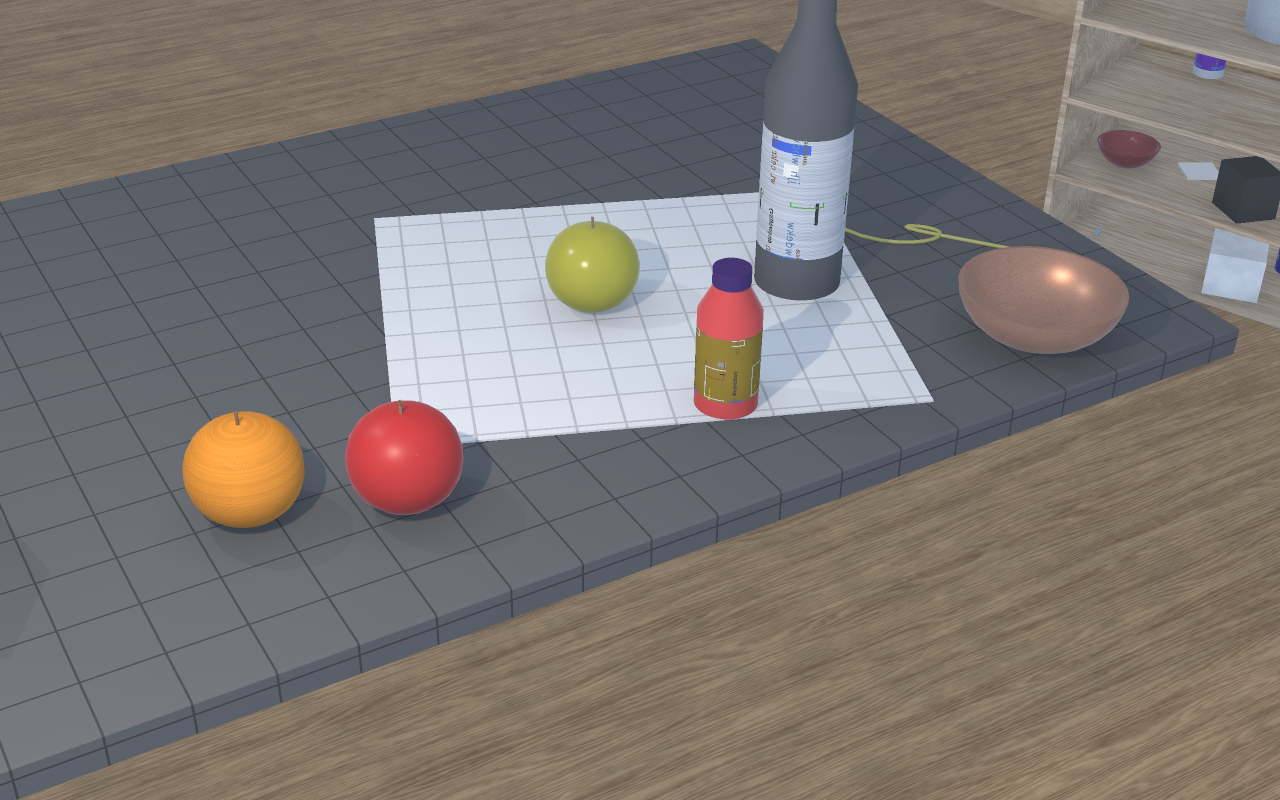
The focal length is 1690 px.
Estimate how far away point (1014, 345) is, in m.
1.374
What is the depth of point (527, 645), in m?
2.147
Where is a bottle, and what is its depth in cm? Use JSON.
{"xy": [728, 343], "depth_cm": 127.1}
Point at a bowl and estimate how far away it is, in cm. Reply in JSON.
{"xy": [1042, 298], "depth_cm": 145.6}
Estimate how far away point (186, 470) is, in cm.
116.1
